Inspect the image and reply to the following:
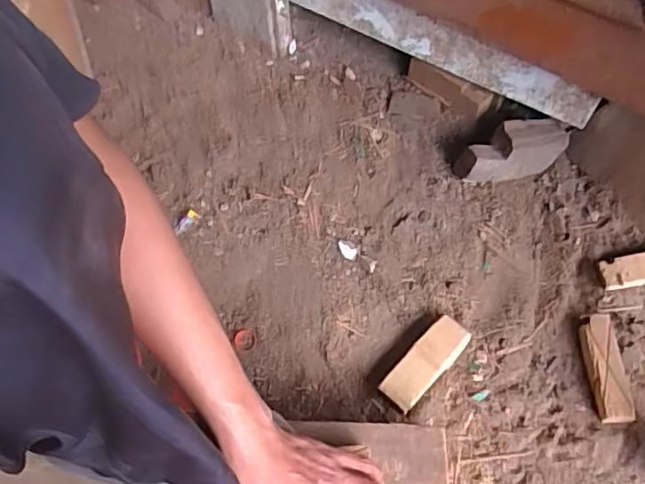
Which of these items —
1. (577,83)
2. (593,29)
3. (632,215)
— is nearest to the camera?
(593,29)

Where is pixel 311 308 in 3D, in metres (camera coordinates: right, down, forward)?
(-0.014, 0.084, 0.722)

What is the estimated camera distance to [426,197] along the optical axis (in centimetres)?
79.9

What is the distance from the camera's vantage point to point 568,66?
26.41 inches

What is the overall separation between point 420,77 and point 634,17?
1.030 ft

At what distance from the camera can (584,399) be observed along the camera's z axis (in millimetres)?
668

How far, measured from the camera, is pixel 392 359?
2.302ft

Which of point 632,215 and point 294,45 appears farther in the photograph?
point 294,45

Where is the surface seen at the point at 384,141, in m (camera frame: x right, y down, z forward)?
(0.091, -0.147, 0.834)

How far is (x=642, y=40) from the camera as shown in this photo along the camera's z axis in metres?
0.584

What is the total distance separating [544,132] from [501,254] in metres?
0.178

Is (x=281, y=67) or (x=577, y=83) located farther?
(x=281, y=67)

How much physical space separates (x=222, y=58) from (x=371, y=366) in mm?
529

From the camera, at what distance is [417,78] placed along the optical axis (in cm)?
85.8

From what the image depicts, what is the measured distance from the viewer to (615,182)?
775mm

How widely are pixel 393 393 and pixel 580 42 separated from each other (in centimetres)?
44.5

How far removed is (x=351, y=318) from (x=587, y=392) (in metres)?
0.293

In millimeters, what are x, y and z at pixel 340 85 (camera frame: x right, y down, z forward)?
(28, -241, 877)

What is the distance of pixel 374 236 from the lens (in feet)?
2.536

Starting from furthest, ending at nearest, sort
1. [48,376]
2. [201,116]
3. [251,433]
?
[201,116] → [251,433] → [48,376]

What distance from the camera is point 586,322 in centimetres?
68.9

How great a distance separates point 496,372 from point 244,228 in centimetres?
37.3

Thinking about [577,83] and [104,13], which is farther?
[104,13]
